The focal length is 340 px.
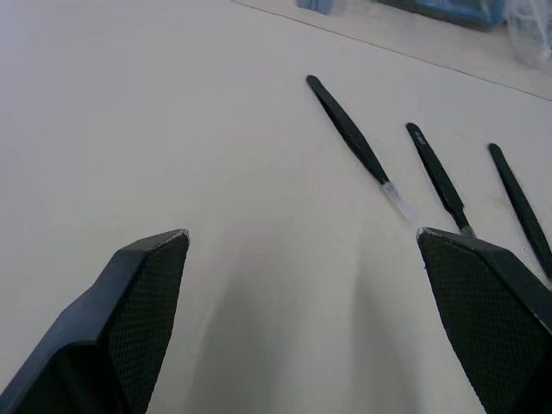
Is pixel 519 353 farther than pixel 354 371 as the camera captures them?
No

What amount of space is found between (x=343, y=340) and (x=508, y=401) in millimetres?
57

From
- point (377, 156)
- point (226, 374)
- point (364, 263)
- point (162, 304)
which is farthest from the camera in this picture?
point (377, 156)

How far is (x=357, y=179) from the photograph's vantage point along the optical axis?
6.72 inches

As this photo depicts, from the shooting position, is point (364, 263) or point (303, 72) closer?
point (364, 263)

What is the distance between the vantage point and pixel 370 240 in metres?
0.145

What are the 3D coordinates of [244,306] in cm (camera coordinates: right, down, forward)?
(-1.1, 3.5, 11.8)

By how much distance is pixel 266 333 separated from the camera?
0.113 metres

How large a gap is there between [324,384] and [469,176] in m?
0.142

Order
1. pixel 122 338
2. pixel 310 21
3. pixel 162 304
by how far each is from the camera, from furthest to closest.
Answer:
pixel 310 21 → pixel 162 304 → pixel 122 338

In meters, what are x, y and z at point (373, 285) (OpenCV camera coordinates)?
(0.037, 0.030, 0.130)

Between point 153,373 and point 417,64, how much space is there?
288mm

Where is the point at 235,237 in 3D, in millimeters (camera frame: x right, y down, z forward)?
(-16, 13, 135)

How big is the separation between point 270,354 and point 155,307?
4.9cm

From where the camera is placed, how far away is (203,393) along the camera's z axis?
98mm

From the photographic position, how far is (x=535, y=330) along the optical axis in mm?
57

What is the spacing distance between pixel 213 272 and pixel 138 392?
0.059 metres

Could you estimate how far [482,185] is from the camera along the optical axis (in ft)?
0.602

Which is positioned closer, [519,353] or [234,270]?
[519,353]

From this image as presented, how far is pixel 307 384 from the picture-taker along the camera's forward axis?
10.5 centimetres

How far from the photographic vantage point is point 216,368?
103 mm

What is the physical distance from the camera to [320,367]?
109mm
